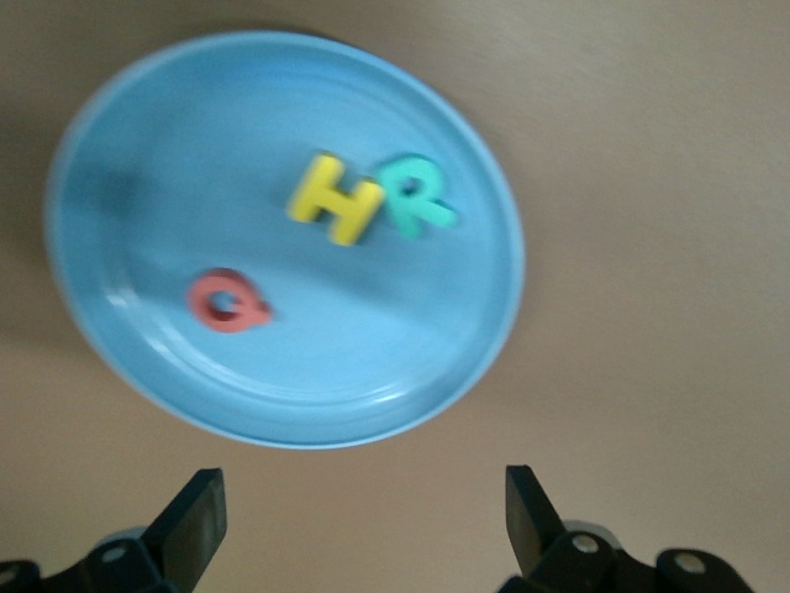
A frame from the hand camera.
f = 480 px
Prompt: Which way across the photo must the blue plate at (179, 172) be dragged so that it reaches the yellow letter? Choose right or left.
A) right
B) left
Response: A) right

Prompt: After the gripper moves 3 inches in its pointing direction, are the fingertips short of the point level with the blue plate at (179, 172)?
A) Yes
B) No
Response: B) No

